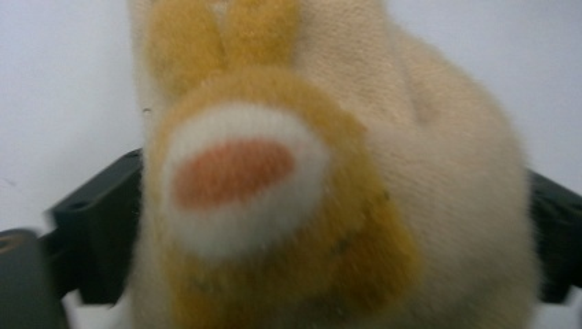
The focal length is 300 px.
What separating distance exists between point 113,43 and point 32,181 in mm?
59

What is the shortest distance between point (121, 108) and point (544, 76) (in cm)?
16.1

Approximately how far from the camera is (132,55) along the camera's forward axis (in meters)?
0.115

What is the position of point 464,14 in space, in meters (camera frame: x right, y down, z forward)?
(0.072, -0.061, 0.120)

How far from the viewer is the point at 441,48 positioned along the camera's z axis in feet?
0.381

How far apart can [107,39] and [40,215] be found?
0.231 ft

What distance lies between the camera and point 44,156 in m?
0.104

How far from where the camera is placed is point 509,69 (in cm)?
11.5

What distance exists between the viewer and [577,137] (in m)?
0.108

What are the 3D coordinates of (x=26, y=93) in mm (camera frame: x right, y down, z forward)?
(-99, -26, 111)

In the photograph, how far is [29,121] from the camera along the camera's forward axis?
0.108 metres

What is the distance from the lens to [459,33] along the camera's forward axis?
11.8 cm

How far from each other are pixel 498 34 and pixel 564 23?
2.8 centimetres

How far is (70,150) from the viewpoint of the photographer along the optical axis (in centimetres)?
10.5

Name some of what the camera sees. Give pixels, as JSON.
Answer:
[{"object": "glove", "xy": [330, 191]}]
